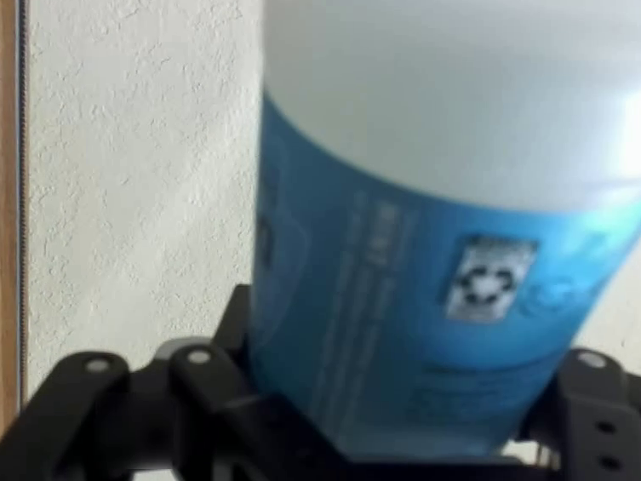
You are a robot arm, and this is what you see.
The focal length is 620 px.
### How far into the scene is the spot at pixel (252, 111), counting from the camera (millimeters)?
472

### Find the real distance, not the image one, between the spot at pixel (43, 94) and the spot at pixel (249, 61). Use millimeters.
151

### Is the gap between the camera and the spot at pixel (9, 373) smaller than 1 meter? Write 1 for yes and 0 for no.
1

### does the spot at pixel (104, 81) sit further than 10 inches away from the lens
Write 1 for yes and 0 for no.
1

